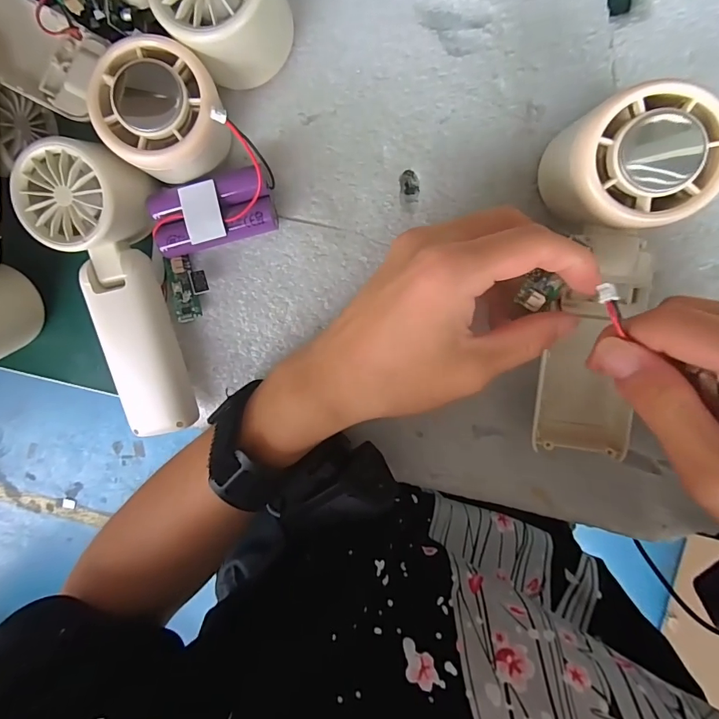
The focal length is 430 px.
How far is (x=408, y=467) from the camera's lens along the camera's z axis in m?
0.261

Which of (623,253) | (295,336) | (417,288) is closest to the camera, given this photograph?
(417,288)

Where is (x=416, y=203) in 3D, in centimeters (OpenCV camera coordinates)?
(3.0, -8.7, 23.3)

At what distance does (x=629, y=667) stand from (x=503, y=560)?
8.8 centimetres

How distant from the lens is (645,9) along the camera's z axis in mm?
204

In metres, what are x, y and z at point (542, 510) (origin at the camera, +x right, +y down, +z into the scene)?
(0.099, 0.081, 0.264)

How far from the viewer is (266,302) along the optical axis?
244mm

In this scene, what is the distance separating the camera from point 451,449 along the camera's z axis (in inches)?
10.22

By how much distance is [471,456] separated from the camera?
26.0 cm

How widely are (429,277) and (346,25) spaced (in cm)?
15.4

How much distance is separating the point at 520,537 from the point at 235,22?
34.4 cm

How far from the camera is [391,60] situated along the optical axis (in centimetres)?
21.3

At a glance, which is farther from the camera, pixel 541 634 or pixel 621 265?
pixel 541 634

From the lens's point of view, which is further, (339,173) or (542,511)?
(542,511)

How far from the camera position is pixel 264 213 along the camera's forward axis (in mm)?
215

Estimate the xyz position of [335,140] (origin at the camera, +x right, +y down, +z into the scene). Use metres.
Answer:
(-0.013, -0.121, 0.223)

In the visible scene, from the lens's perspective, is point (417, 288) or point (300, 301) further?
point (300, 301)

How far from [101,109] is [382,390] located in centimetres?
17.3

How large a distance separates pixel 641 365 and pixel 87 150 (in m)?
0.255

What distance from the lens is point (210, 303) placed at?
0.796ft

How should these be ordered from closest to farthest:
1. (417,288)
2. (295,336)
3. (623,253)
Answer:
(417,288)
(623,253)
(295,336)

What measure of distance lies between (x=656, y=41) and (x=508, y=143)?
0.258ft

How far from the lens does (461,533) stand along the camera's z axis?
319 millimetres
